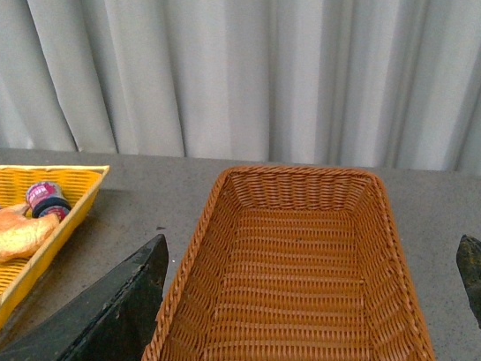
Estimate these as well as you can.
The Euclidean distance from the gripper fingertips to the basket seen at 292,282 is 34.4cm.
